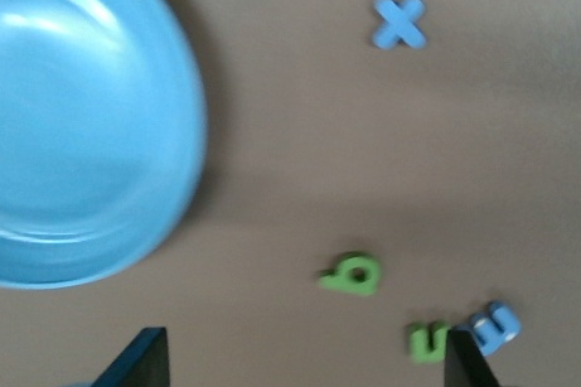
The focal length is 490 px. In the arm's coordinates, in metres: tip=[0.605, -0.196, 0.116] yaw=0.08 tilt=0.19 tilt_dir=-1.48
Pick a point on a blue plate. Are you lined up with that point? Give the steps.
Blue plate: at (57, 93)
Spot straight below the gripper: (318, 223)
Gap right in the picture ~ -0.134 m
Gap up in the picture ~ 0.078 m
Picture right, in the arm's axes = (cos(yaw), sin(yaw)) = (cos(0.08), sin(0.08)) = (0.997, 0.080)
Picture up, in the arm's axes = (-sin(yaw), cos(yaw)) = (-0.080, 0.997)
Move = gap right * picture right + gap up * picture up = -0.134 * (0.997, 0.080) + 0.078 * (-0.080, 0.997) = (-0.140, 0.067) m
Target = tip + move = (0.605, -0.196) + (-0.140, 0.067) = (0.465, -0.129) m
Length of the move = sqrt((-0.140)**2 + 0.067**2) = 0.155 m
Lined up (within 0.02 m)? 0.155 >= 0.02, so no
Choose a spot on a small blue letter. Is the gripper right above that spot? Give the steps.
Small blue letter: at (494, 327)
Spot straight below the gripper: (318, 223)
Gap right in the picture ~ 0.107 m
Gap up in the picture ~ -0.069 m
Picture right, in the arm's axes = (cos(yaw), sin(yaw)) = (cos(0.08), sin(0.08)) = (0.997, 0.080)
Picture up, in the arm's axes = (-sin(yaw), cos(yaw)) = (-0.080, 0.997)
Move = gap right * picture right + gap up * picture up = 0.107 * (0.997, 0.080) + (-0.069) * (-0.080, 0.997) = (0.112, -0.060) m
Target = tip + move = (0.605, -0.196) + (0.112, -0.060) = (0.717, -0.256) m
Length of the move = sqrt(0.112**2 + (-0.060)**2) = 0.127 m
Lined up (within 0.02 m)? 0.127 >= 0.02, so no
